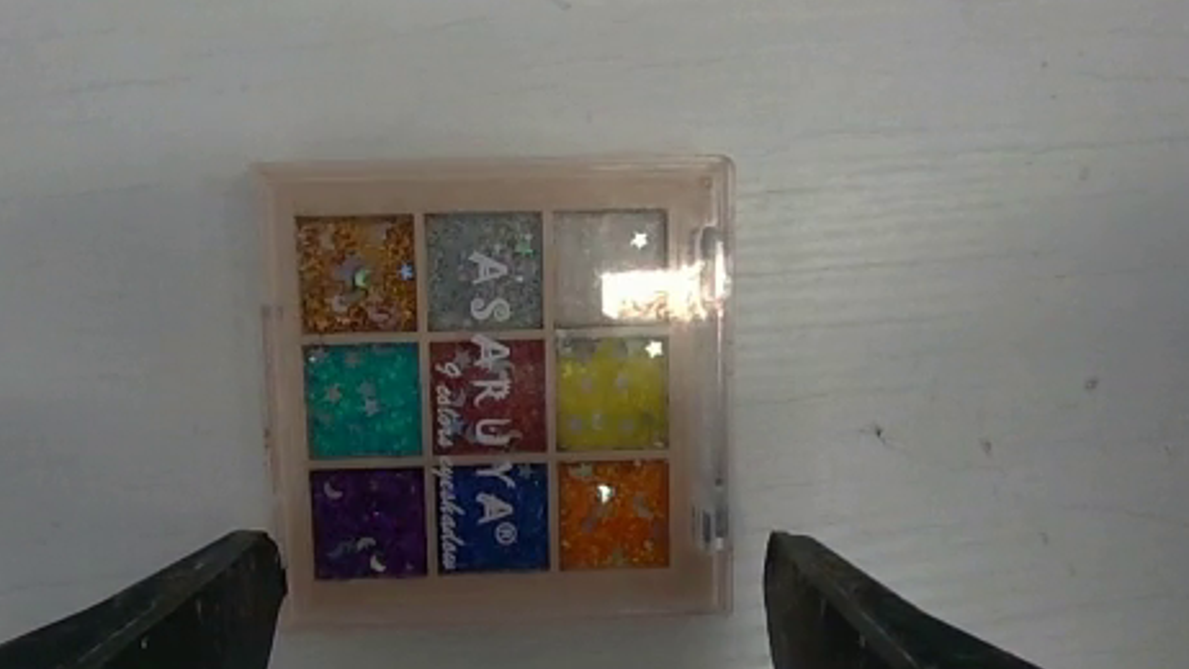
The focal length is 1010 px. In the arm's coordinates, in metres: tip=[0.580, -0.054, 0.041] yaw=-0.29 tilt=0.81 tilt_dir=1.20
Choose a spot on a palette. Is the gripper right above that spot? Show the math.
Palette: at (495, 338)
Going straight down, the gripper lands at: (512, 543)
Offset right in the picture ≈ -0.002 m
Offset up in the picture ≈ 0.033 m
Picture right, in the arm's axes = (cos(yaw), sin(yaw)) = (cos(-0.29), sin(-0.29)) = (0.958, -0.286)
Picture up, in the arm's axes = (-sin(yaw), cos(yaw)) = (0.286, 0.958)
Move = offset right · picture right + offset up · picture up = -0.002 · (0.958, -0.286) + 0.033 · (0.286, 0.958) = (0.008, 0.032) m
Goal = tip + move = (0.580, -0.054) + (0.008, 0.032) = (0.588, -0.022) m
Length of the move = √(0.008² + 0.032²) = 0.033 m
Lined up (within 0.02 m)? 0.033 ≥ 0.02, so no
